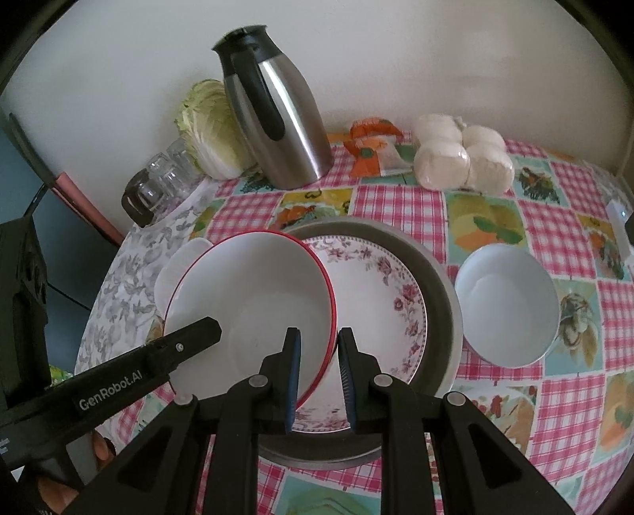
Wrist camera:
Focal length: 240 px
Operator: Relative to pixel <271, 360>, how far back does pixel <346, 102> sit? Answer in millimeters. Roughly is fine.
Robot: Approx. 306 mm.
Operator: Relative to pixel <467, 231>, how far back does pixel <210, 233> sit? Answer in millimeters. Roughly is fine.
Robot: Approx. 135 mm.
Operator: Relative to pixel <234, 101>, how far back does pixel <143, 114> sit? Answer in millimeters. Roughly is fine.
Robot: Approx. 192 mm.
